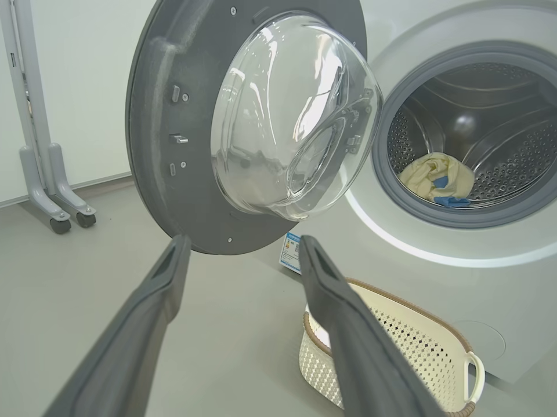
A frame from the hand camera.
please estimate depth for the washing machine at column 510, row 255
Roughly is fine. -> It's 555 millimeters away.
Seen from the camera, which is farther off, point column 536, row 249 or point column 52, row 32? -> Point column 52, row 32, by depth.
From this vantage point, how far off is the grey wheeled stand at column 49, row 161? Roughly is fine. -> Around 802 millimeters.
